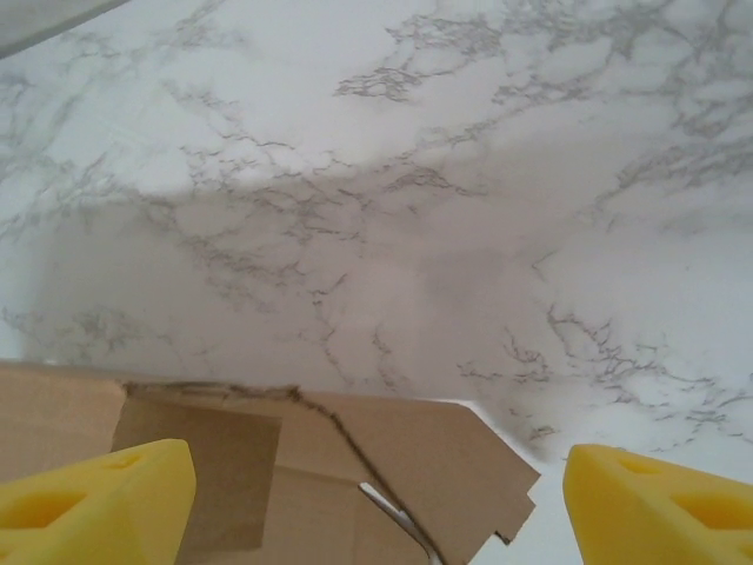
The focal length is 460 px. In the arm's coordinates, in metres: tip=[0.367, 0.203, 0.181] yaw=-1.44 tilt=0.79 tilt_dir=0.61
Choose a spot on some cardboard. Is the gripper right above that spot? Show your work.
Cardboard: pixel (72, 418)
Spot straight below the gripper: (519, 429)
Gap right in the picture ≈ -0.105 m
Gap up in the picture ≈ 0.008 m
Picture right, in the arm's axes = (cos(yaw), sin(yaw)) = (cos(-1.44), sin(-1.44)) = (0.130, -0.991)
Picture up, in the arm's axes = (-sin(yaw), cos(yaw)) = (0.991, 0.130)
Move = gap right * picture right + gap up * picture up = -0.105 * (0.130, -0.991) + 0.008 * (0.991, 0.130) = (-0.006, 0.105) m
Goal = tip + move = (0.367, 0.203) + (-0.006, 0.105) = (0.361, 0.308) m
Distance to move = sqrt((-0.006)^2 + 0.105^2) = 0.105 m
Lined up (within 0.02 m)? 0.105 >= 0.02, so no
